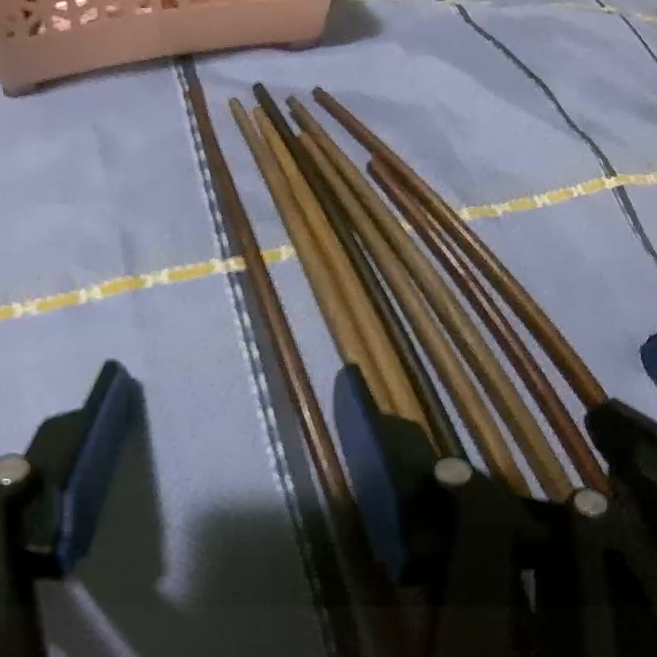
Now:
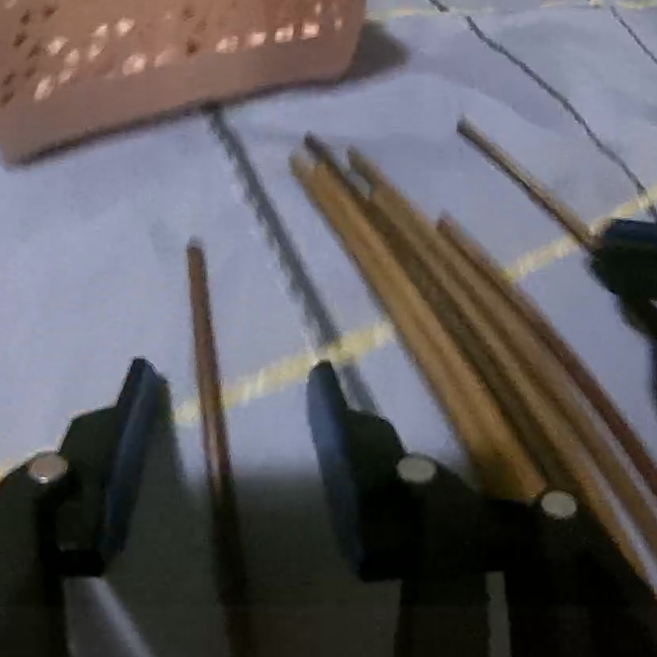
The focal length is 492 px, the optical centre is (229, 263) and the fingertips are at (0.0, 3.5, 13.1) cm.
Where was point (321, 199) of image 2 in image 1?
[250, 135]
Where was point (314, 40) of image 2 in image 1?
[279, 3]
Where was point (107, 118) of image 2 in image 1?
[96, 61]
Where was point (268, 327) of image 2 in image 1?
[189, 234]
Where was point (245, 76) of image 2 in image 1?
[217, 33]
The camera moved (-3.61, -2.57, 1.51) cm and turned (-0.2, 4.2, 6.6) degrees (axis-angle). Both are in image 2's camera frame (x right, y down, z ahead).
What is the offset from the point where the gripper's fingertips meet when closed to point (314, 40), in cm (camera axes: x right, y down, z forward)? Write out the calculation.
In image 1: (279, 3)
Lens distortion: large, but it mostly cancels out here
Without the rotation = (279, 3) rotated by (0.2, -4.2, -6.6) degrees = (213, 0)
Disparity in x = 213 - 314 = -101 px
Pixels from centre = 213 - 229 = -16 px
Depth = (focal length * move right - pixels from centre * move ahead) / disparity = (492 * (-3.61) - (-16) * 1.51) / (-101) = (-1776.12 - (-24.16)) / (-101) = -1751.96 / (-101) = 17.3 cm
Right of the camera: about 3.3 cm
Down from the camera: about -8.6 cm
Offset = (right, down, depth) - fingertips = (3.3, -8.6, 17.3) - (0.0, 3.5, 13.1) = (3.3, -12.1, 4.2) cm
Would the fingertips close on that exact spot? no
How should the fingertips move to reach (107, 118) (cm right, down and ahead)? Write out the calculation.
In image 1: (96, 61)
Lens distortion: too large to triangulate
Depth: about 17.1 cm
Right of the camera: about -4.5 cm
Down from the camera: about -5.3 cm
Offset = (right, down, depth) - fingertips = (-4.5, -5.3, 17.1) - (0.0, 3.5, 13.1) = (-4.5, -8.8, 4.0) cm
Would the fingertips close on that exact spot? no
